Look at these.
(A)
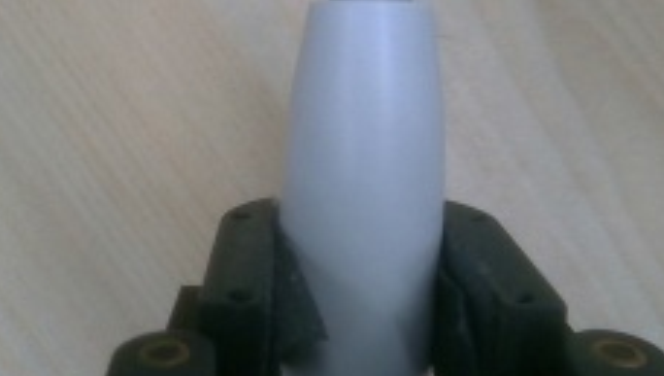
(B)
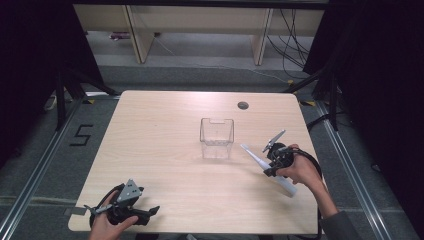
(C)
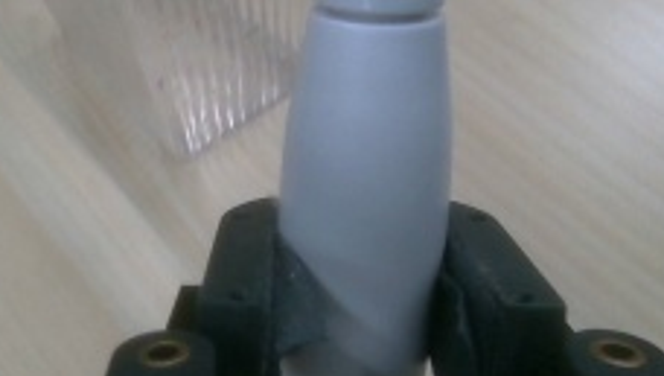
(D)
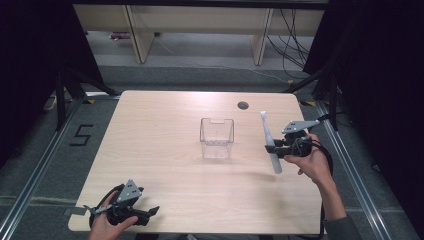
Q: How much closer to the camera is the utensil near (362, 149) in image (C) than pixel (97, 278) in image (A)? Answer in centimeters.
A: 6.7 cm.
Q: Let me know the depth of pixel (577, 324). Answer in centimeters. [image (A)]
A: 15.6 cm.
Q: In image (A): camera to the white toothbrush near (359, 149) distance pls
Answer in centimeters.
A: 8.2 cm.
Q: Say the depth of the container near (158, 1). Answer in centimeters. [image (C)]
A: 18.5 cm.
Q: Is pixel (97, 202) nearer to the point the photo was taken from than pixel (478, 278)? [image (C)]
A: Nope.
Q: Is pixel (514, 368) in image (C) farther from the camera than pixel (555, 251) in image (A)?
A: Nope.
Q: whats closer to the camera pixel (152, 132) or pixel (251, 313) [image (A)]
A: Pixel (251, 313).
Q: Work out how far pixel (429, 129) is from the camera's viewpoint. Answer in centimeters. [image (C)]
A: 8.2 cm.
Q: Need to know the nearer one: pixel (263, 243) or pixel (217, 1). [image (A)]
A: Pixel (263, 243).
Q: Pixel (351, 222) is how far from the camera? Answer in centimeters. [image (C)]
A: 8.3 cm.
